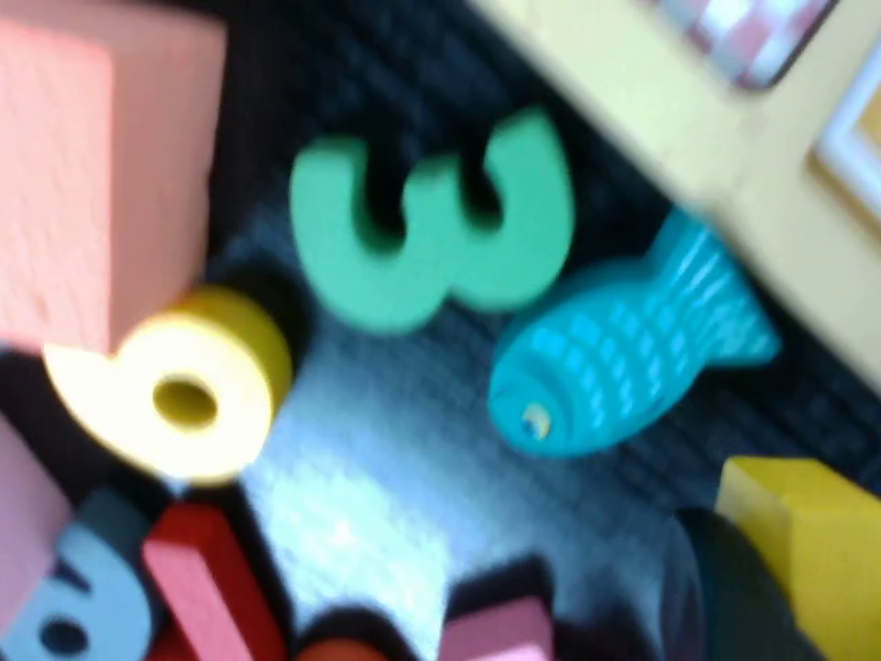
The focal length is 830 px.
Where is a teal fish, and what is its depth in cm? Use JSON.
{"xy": [610, 350], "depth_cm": 10.9}
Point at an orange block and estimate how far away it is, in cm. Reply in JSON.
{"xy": [112, 86], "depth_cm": 8.1}
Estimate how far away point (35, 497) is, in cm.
13.5
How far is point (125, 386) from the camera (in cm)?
11.9
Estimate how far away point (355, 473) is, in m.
0.135
